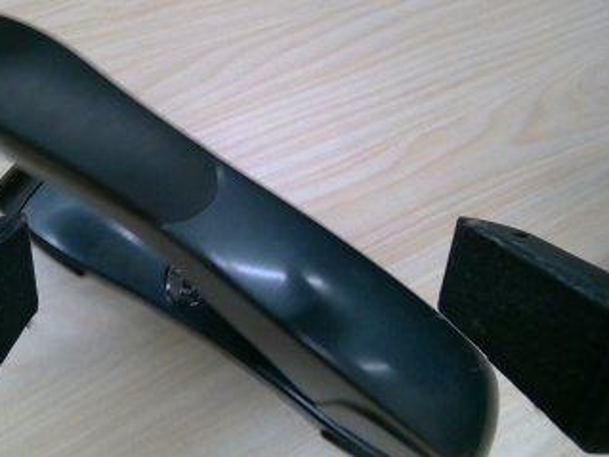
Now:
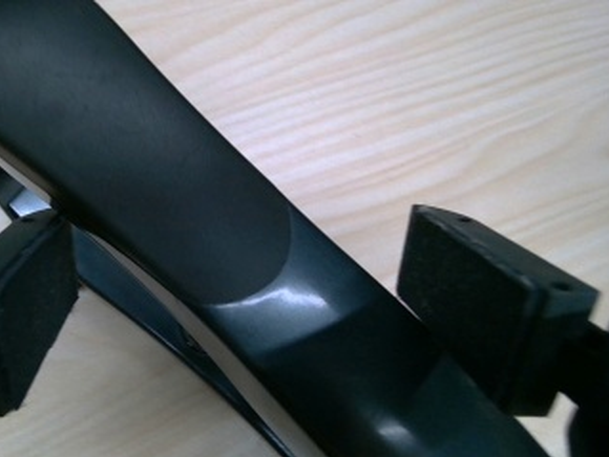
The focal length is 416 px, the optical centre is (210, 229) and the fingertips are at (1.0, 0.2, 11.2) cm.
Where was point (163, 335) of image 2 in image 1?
[157, 296]
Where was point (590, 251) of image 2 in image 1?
[507, 220]
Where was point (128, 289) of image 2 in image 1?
[125, 260]
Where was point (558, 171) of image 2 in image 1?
[474, 158]
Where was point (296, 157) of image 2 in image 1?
[252, 162]
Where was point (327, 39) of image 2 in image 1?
[272, 66]
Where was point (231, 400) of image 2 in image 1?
[230, 349]
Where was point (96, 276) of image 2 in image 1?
[94, 263]
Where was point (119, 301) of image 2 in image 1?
[116, 275]
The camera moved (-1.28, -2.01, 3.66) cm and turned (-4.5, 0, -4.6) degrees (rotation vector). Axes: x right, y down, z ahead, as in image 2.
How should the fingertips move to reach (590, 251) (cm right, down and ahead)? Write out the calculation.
Same point in image 1: (507, 220)
Lens distortion: small
With the camera's turn undone = (507, 220) rotated by (4.5, 0, 4.6) degrees = (509, 211)
Disparity in x = 509 − 590 = -81 px
Pixels from centre = 509 − 210 = 299 px
Depth = (focal length × move right − pixels from centre × move ahead) ÷ disparity = (416 × (-1.28) − 299 × 3.66) ÷ (-81) = (-532.48 − 1094.34) ÷ (-81) = -1626.82 ÷ (-81) = 20.1 cm
Right of the camera ≈ 18.6 cm
Down from the camera ≈ 1.1 cm
From the fingertips = (right, down, depth) − fingertips = (18.6, 1.1, 20.1) − (1.0, 0.2, 11.2) = (17.6, 0.9, 8.9) cm
Between the fingers? no
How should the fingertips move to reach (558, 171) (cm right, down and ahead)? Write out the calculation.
Same point in image 1: (474, 158)
Lens distortion: small
With the camera's turn undone = (474, 158) rotated by (4.5, 0, 4.6) degrees = (484, 146)
Disparity in x = 484 − 558 = -74 px
Pixels from centre = 484 − 210 = 274 px
Depth = (focal length × move right − pixels from centre × move ahead) ÷ disparity = (416 × (-1.28) − 274 × 3.66) ÷ (-74) = (-532.48 − 1002.84) ÷ (-74) = -1535.32 ÷ (-74) = 20.7 cm
Right of the camera ≈ 17.5 cm
Down from the camera ≈ -3.0 cm
From the fingertips = (right, down, depth) − fingertips = (17.5, -3.0, 20.7) − (1.0, 0.2, 11.2) = (16.5, -3.2, 9.5) cm
Between the fingers? no
